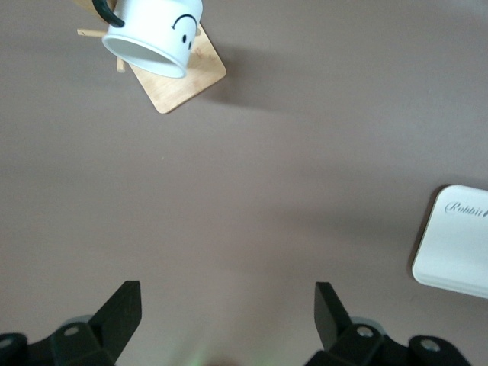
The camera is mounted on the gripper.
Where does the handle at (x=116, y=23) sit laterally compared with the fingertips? 11.8 cm to the left
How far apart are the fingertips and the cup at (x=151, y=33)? 26.6 cm
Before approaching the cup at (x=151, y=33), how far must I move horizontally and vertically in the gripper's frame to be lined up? 8.6 cm to the left / 20.3 cm up
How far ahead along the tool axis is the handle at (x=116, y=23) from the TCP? 14.2 cm
